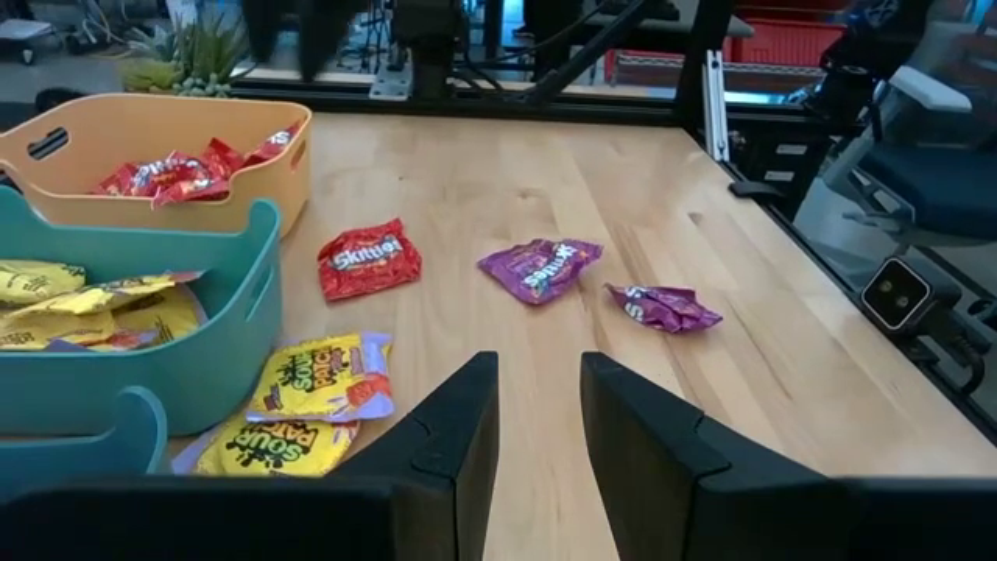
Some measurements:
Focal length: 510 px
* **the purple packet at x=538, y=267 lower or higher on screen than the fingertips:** higher
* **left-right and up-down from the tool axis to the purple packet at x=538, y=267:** right 1.7 cm and down 7.0 cm
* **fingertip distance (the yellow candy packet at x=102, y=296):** 28.5 cm
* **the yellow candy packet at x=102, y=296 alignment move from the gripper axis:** left 23.2 cm and down 4.4 cm
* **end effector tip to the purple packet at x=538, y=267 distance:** 30.0 cm
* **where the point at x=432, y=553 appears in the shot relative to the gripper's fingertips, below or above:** below
